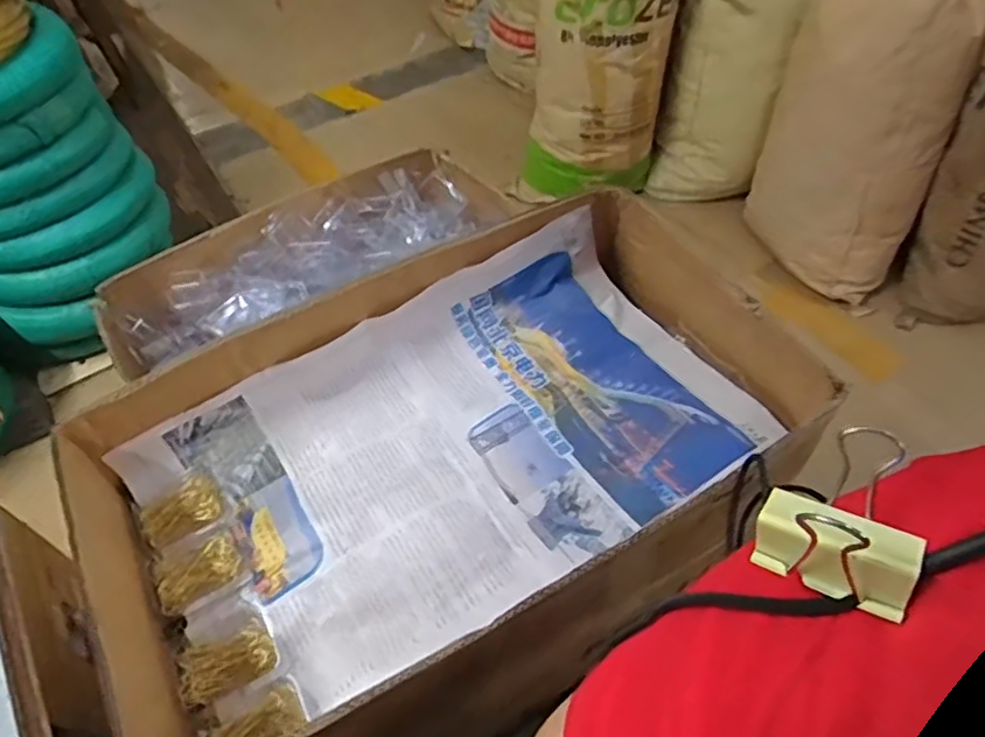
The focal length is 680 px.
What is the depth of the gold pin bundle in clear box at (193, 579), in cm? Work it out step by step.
Endpoints: (157, 596), (239, 551)
Actual span ≈ 8.0 cm
Apparent span = √((239 - 157)² + (596 - 551)²) = 94 px
Depth = focal length × actual span / apparent span = 680 × 8.0 / 94 = 57.9 cm
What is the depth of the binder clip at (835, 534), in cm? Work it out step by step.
Endpoints: (888, 432), (823, 596)
Actual span ≈ 5.0 cm
Apparent span = √((888 - 823)² + (596 - 432)²) = 176 px
Depth = focal length × actual span / apparent span = 680 × 5.0 / 176 = 19.3 cm
